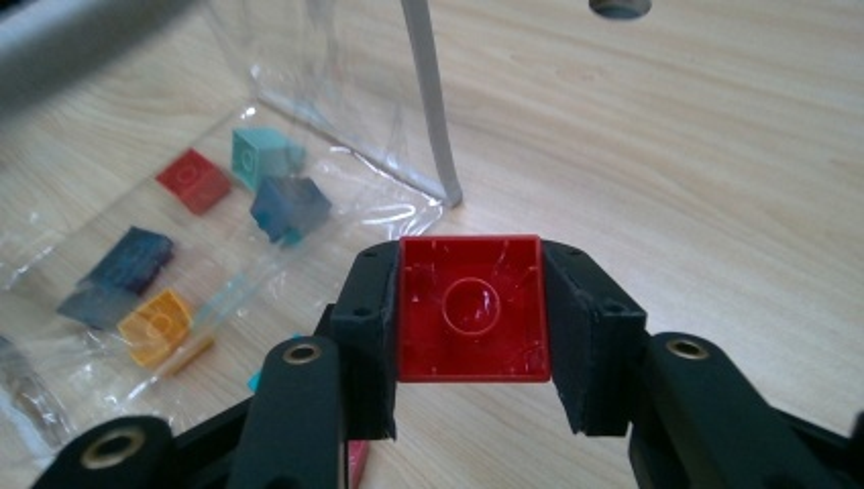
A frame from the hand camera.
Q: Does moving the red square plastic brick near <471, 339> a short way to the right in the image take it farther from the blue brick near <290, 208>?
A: Yes.
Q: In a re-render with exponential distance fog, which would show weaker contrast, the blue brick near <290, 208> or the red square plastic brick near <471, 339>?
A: The blue brick.
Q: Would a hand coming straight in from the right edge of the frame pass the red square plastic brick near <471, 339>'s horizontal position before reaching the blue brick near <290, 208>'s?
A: Yes.
